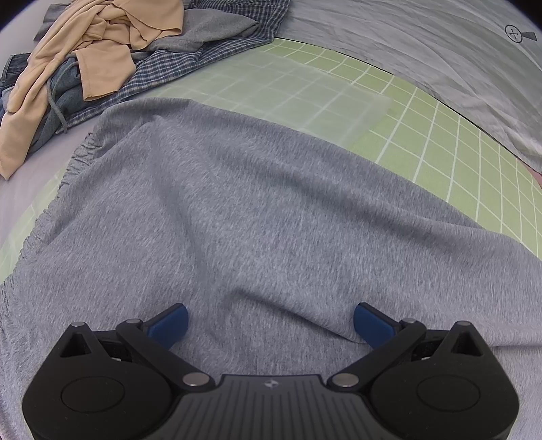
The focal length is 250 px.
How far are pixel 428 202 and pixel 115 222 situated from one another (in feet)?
0.776

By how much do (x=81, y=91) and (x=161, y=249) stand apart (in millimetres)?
275

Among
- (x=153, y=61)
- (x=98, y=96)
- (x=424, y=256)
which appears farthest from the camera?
(x=153, y=61)

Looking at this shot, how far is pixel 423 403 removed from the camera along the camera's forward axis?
0.044 metres

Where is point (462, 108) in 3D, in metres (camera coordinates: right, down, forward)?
(0.278, -0.199, 0.243)

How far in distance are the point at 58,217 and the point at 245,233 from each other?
0.160m

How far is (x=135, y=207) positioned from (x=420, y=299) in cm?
20.6

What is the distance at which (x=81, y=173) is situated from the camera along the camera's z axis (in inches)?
6.48

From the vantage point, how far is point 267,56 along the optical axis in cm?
28.9

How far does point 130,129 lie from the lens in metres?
0.195

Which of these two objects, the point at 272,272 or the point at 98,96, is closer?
the point at 272,272

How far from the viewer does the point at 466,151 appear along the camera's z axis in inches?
8.55

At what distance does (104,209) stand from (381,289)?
20.2 centimetres

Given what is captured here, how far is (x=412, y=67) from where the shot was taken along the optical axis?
25.5cm

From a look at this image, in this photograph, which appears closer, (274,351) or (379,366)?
(379,366)

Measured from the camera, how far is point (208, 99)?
0.238m

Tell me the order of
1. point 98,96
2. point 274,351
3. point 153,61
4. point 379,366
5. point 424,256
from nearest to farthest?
1. point 379,366
2. point 274,351
3. point 424,256
4. point 98,96
5. point 153,61

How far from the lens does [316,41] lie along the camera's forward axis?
1.002ft

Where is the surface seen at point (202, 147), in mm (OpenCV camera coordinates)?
(-55, -79, 188)

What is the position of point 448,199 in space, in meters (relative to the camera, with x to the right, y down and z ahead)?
(0.162, -0.043, 0.186)

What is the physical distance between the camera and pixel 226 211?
15.6cm

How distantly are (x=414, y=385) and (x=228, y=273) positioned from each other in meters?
0.109

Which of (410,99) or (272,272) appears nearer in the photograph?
(272,272)
